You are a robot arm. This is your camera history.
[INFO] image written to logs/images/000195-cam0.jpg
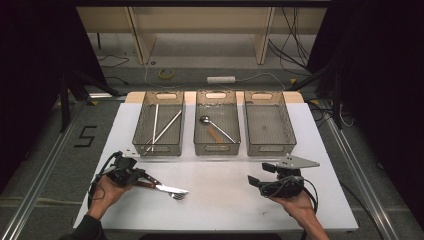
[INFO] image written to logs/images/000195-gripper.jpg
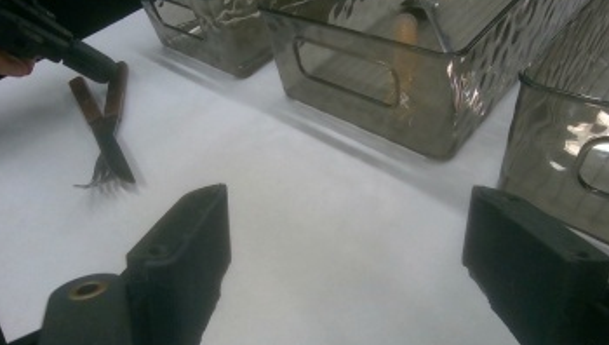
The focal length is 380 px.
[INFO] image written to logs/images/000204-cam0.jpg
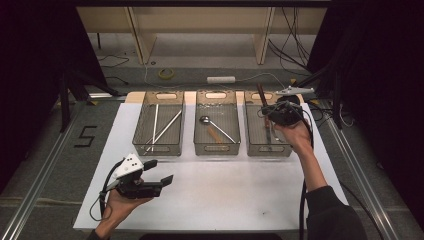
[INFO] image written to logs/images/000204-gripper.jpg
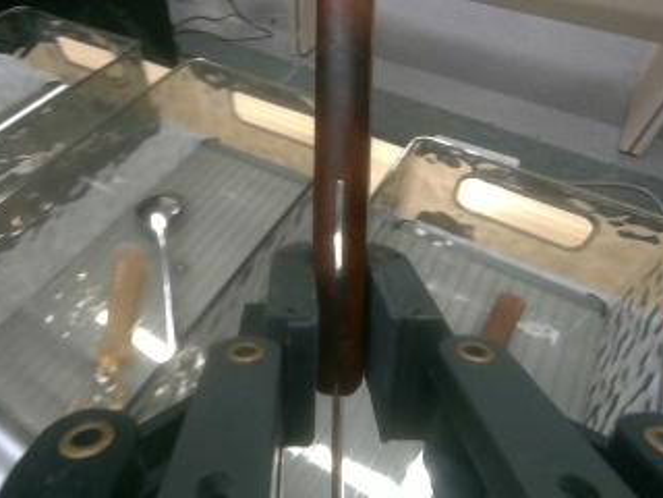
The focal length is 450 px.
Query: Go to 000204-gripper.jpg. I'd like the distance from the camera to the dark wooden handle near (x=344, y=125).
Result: 8.7 centimetres
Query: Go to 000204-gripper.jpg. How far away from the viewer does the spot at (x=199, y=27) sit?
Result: 186.5 centimetres
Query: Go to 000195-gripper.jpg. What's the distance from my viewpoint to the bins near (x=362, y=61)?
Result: 23.8 centimetres
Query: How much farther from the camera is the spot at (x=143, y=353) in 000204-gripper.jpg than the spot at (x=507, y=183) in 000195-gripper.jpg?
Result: 6.6 centimetres
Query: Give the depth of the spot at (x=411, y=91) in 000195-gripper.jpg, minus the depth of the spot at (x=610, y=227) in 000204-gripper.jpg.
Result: -6.2 centimetres
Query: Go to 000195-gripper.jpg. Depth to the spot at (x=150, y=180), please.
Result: 28.2 centimetres
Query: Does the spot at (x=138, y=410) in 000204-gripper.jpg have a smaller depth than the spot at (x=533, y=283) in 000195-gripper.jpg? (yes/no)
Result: No
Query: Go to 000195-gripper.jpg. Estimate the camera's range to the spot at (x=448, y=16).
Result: 35.2 centimetres
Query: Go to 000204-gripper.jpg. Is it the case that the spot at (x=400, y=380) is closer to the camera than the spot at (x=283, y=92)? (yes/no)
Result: Yes
